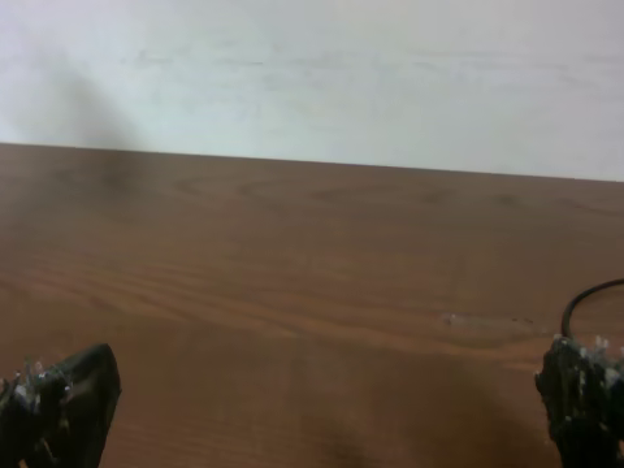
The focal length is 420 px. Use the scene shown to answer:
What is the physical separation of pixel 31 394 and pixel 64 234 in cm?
47.2

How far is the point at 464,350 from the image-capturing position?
1.029 ft

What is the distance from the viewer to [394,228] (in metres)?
0.47

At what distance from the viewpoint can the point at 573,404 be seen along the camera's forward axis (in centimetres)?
8.2

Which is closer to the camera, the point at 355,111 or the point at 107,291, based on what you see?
the point at 107,291

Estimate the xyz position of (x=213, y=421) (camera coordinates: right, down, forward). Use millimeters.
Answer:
(-63, 121, 273)

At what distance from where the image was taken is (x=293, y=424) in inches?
10.60

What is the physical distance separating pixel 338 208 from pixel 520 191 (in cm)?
23.4

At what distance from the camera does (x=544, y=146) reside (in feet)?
1.79

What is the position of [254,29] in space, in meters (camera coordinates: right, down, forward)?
(-0.076, -0.271, 0.556)

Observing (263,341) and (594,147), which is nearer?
(263,341)

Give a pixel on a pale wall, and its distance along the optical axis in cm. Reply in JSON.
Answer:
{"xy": [325, 65], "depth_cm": 55.9}

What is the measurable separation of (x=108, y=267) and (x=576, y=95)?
0.57 m

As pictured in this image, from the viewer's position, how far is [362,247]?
43.5 cm

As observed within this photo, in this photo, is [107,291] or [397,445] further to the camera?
[107,291]

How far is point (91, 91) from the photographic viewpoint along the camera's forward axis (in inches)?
26.08

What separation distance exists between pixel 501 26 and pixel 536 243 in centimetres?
26.2

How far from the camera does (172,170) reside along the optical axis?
622 mm
